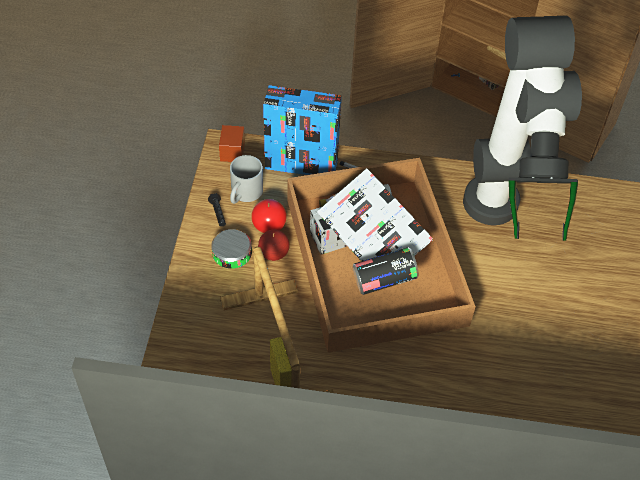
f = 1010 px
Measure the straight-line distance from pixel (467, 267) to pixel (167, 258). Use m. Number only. 1.30
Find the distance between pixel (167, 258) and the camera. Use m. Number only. 3.18
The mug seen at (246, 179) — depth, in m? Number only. 2.18
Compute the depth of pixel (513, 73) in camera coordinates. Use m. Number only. 1.88
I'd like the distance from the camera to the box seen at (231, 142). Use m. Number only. 2.27
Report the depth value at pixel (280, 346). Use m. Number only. 1.85
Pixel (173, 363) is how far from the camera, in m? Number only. 2.00
